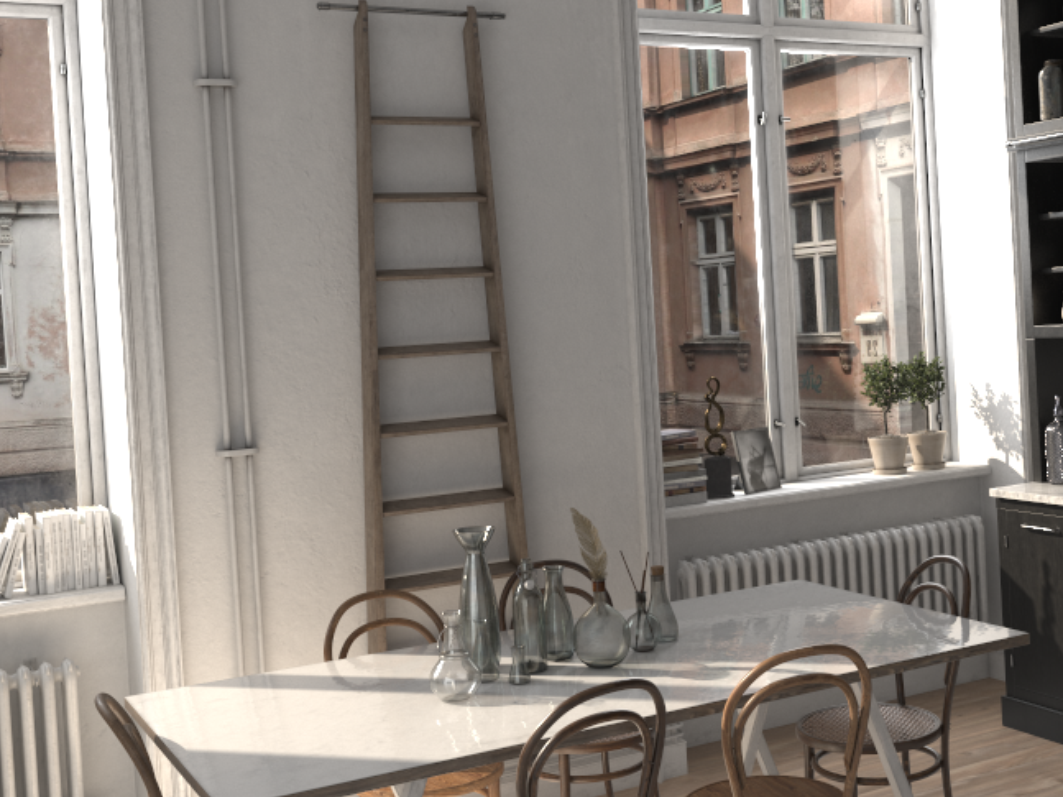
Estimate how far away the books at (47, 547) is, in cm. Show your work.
Endpoints: (48, 512), (50, 593)
True span: about 25.9 cm
Span in the image = sqrt((50 - 48)^2 + (593 - 512)^2) = 81 px
Focal length: about 1460 px
Depth = focal length * true span / span in the image = 1460 * 25.9 / 81 = 466.8 cm
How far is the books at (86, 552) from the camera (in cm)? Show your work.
Endpoints: (84, 507), (90, 588)
True span: about 26.2 cm
Span in the image = sqrt((90 - 84)^2 + (588 - 507)^2) = 81 px
Depth = focal length * true span / span in the image = 1460 * 26.2 / 81 = 472.2 cm
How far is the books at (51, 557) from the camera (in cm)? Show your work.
Endpoints: (50, 511), (55, 593)
True span: about 26.1 cm
Span in the image = sqrt((55 - 50)^2 + (593 - 511)^2) = 82 px
Depth = focal length * true span / span in the image = 1460 * 26.1 / 82 = 464.7 cm
